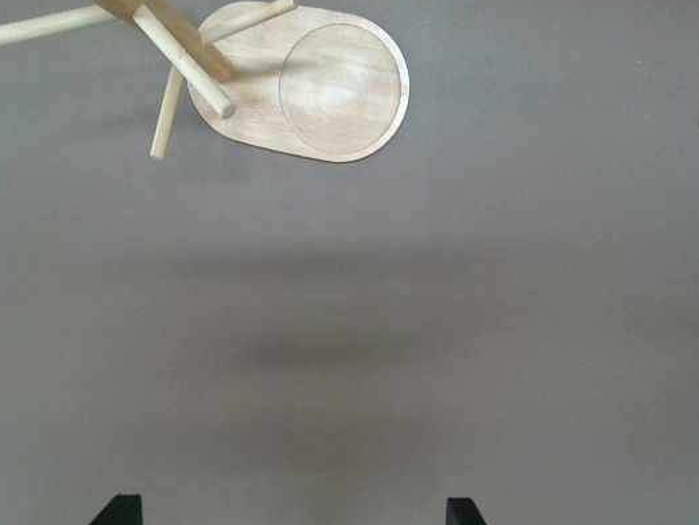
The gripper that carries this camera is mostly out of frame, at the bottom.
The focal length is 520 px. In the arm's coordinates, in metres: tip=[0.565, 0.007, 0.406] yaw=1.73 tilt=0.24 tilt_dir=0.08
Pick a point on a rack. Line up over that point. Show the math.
Rack: at (300, 87)
Spot straight below the gripper: (325, 248)
Offset right in the picture ≈ -0.021 m
Offset up in the picture ≈ 0.160 m
Picture right, in the arm's axes = (cos(yaw), sin(yaw)) = (cos(1.73), sin(1.73)) = (-0.159, 0.987)
Picture up, in the arm's axes = (-sin(yaw), cos(yaw)) = (-0.987, -0.159)
Move = offset right × picture right + offset up × picture up = -0.021 × (-0.159, 0.987) + 0.160 × (-0.987, -0.159) = (-0.155, -0.046) m
Goal = tip + move = (0.565, 0.007) + (-0.155, -0.046) = (0.410, -0.039) m
Distance to move = √((-0.155)² + (-0.046)²) = 0.162 m
Already lined up (within 0.02 m)? 0.162 ≥ 0.02, so no
